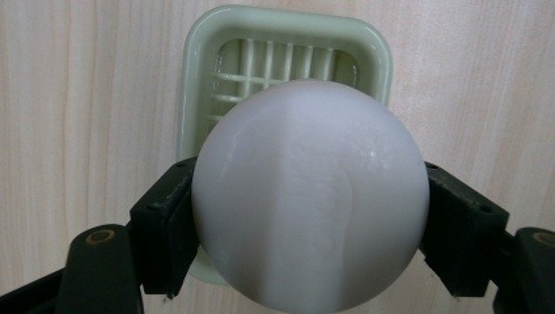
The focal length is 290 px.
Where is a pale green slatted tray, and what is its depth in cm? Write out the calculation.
Location: (196, 98)
Endpoints: (183, 88), (379, 35)
Size in the image = √((379 − 183)² + (88 − 35)²) = 203 px
Real size ≈ 8.0 cm
Distance from the camera = focal length × real size ÷ size in the image = 290 × 8.0 ÷ 203 = 11.4 cm
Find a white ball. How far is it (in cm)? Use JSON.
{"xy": [312, 196], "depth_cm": 6.8}
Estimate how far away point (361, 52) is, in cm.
11.3
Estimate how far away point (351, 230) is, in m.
0.070
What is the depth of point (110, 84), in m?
0.150
